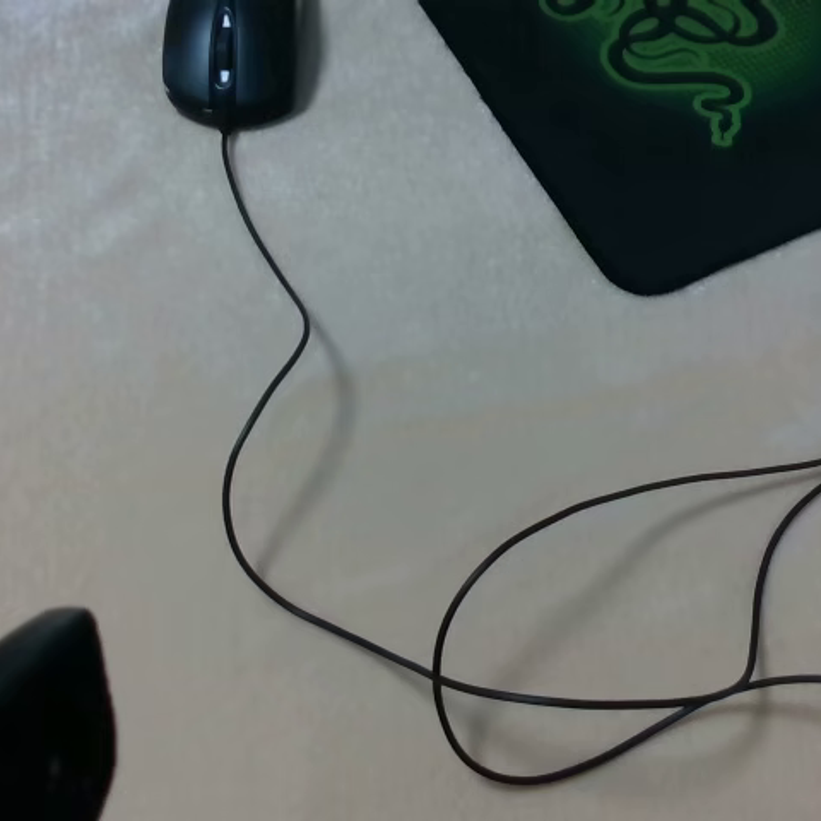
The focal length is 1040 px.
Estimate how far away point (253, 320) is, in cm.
41.0
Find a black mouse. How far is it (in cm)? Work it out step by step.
Pixel: (230, 50)
Opposite edges: (163, 64), (295, 64)
Span in pixels = 295 - 163 = 132 px
Actual span ≈ 5.7 cm
Distance from the camera = focal length * actual span / span in pixels = 1040 * 5.7 / 132 = 44.9 cm
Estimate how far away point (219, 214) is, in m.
0.438
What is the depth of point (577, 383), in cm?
39.6
